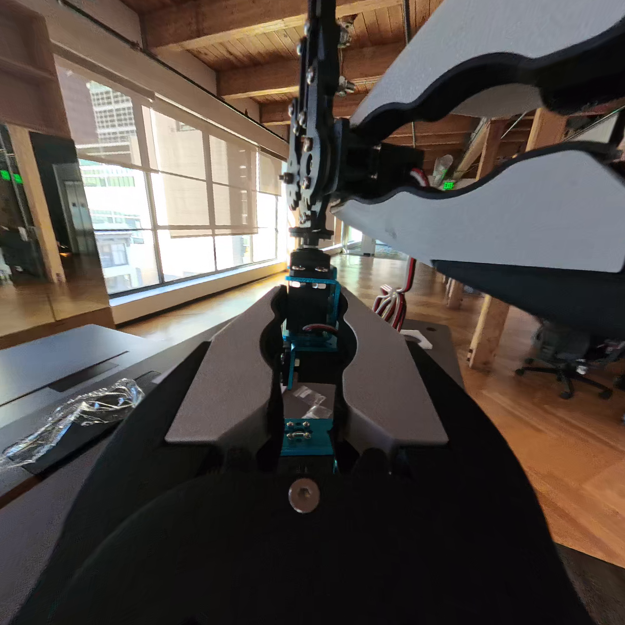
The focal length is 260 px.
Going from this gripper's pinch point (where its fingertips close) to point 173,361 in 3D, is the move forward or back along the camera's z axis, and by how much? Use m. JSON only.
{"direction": "forward", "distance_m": 0.508}

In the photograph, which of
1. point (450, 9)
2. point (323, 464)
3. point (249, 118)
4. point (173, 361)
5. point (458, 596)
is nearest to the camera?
point (458, 596)

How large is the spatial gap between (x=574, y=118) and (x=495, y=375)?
179.02 inches

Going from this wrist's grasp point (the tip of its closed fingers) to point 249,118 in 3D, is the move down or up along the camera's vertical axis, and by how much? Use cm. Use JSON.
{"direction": "up", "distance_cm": 320.7}

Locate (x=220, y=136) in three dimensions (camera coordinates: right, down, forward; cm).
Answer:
(-160.2, -306.0, 456.9)

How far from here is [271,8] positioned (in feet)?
7.991

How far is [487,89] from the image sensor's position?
0.273 ft

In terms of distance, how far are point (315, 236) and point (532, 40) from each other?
0.276ft

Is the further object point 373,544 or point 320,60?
point 320,60

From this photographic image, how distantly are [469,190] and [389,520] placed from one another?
3.12 inches

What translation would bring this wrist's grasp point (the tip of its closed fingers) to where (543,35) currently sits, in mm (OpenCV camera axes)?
(49, -44, -98)

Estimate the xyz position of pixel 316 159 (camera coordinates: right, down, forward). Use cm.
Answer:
(0.2, -5.9, 10.1)

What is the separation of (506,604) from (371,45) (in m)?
4.640

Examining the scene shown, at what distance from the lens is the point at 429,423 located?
6.7 centimetres

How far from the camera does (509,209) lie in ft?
0.211

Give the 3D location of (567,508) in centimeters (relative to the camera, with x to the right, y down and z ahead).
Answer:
(137.5, 105.9, 141.4)

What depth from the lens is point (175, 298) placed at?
401.1cm

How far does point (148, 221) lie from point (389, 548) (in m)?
4.575

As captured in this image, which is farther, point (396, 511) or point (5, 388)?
point (5, 388)

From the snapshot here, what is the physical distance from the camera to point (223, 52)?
3.474 m

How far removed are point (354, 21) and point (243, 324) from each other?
4.185 metres

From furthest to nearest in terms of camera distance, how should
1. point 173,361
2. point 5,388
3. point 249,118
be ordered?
point 249,118 > point 5,388 > point 173,361

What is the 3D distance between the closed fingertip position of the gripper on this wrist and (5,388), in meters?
1.688

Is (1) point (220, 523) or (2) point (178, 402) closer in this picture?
(1) point (220, 523)

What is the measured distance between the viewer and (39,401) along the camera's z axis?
3.506ft

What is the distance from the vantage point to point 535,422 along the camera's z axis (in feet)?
6.730

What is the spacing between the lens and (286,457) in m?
0.154
